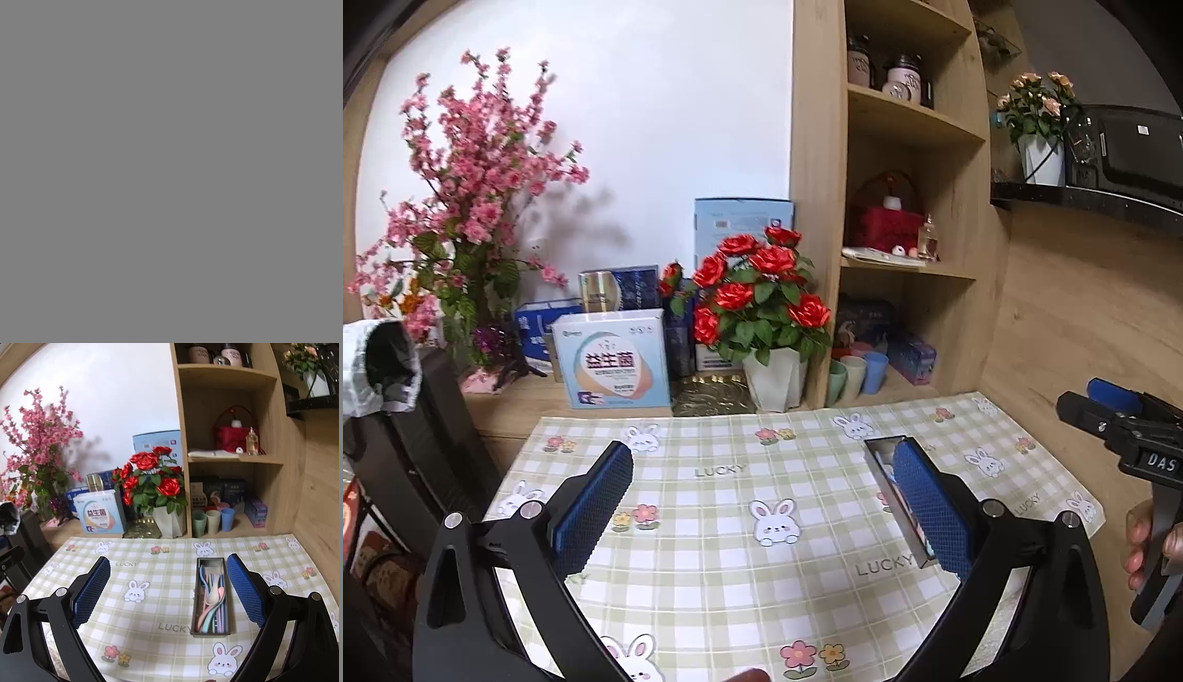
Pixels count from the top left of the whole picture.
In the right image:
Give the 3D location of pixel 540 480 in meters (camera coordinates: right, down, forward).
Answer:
(-0.414, 0.247, 0.465)

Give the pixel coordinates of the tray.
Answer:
(884, 472)

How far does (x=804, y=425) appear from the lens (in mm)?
689

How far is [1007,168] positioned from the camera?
0.535 m

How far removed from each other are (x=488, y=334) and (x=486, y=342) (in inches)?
1.15

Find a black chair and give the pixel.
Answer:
(422, 446)

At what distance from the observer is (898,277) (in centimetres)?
102.3

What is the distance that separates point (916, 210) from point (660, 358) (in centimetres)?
88.5

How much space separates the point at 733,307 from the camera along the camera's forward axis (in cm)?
56.0

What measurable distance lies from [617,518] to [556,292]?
30.27 inches

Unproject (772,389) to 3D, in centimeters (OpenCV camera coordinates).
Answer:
(2.7, 9.1, 73.3)

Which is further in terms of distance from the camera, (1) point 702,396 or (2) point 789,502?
(1) point 702,396

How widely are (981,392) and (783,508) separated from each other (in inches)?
28.89

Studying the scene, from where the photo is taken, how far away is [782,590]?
1.109ft

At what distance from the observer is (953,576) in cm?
32.1

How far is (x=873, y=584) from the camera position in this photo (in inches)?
13.23

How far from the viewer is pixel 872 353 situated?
2.851 ft

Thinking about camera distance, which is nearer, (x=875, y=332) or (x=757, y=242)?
(x=757, y=242)

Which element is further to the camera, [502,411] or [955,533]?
[502,411]
